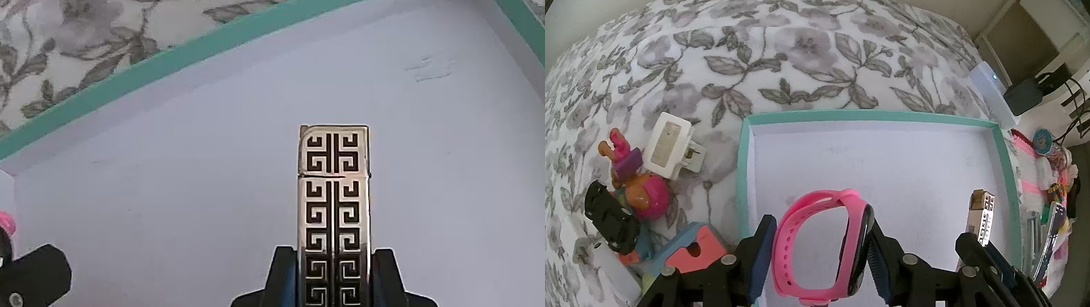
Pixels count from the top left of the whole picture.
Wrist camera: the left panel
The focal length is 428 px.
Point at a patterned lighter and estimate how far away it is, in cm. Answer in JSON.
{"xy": [333, 256], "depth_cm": 11.0}
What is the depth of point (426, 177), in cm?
17.5
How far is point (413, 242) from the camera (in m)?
0.16
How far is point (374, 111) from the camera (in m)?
0.19
